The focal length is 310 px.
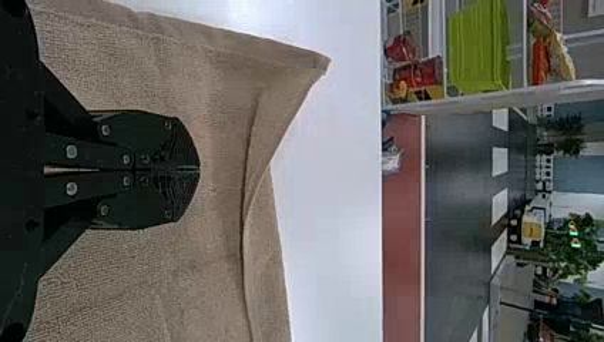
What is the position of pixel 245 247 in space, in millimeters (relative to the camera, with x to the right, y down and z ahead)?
(-59, 81, 322)

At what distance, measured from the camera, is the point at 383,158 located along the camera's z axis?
2.07 meters

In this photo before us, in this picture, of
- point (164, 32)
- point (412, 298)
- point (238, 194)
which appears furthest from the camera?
point (412, 298)

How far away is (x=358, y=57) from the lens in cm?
46.2

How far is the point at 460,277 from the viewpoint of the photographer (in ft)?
13.71

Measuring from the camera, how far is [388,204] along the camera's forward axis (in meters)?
2.45

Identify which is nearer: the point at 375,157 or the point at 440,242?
the point at 375,157

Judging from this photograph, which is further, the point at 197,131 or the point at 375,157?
the point at 375,157

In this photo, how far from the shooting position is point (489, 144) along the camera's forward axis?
554.3 centimetres

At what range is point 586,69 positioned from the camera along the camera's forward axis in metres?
1.50

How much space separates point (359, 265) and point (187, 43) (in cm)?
37.9

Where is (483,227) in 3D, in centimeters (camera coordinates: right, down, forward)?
(312.3, 99.2, 527.3)

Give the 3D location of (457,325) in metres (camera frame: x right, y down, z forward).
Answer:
(2.078, 2.081, 4.076)

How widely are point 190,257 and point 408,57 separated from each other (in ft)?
4.62

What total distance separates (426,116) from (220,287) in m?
3.10

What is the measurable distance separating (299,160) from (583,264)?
31.007 ft

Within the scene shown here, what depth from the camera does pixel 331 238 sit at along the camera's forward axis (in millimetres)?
422

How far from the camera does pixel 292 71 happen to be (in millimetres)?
345

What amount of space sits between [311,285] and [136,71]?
30.8cm

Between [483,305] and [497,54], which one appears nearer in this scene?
[497,54]

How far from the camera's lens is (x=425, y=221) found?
3082 millimetres

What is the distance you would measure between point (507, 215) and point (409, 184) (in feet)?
20.74

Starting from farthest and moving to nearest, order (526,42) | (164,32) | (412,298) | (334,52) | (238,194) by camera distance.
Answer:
(412,298)
(526,42)
(334,52)
(238,194)
(164,32)
